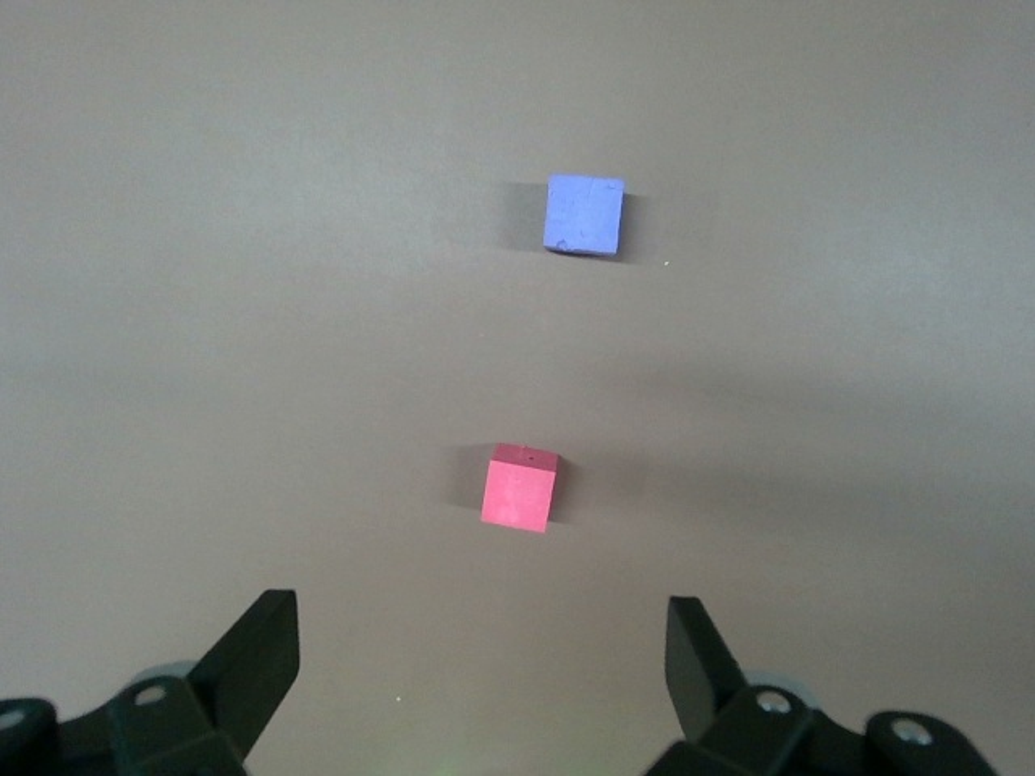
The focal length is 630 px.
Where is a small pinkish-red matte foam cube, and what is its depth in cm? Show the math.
Position in the image: (523, 472)
Opposite edges: (512, 526), (527, 446)
Span in pixels = sqrt((527 - 512)^2 + (526 - 446)^2) = 81 px
True span: about 7.8 cm
Depth = focal length * true span / span in pixels = 630 * 7.8 / 81 = 60.7 cm
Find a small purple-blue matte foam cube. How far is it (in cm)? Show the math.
Position in the image: (584, 206)
Opposite edges: (580, 252), (587, 176)
Span in pixels = sqrt((587 - 580)^2 + (252 - 176)^2) = 76 px
True span: about 6.1 cm
Depth = focal length * true span / span in pixels = 630 * 6.1 / 76 = 50.6 cm
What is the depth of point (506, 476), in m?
0.561
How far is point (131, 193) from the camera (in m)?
0.598
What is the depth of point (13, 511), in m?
0.667
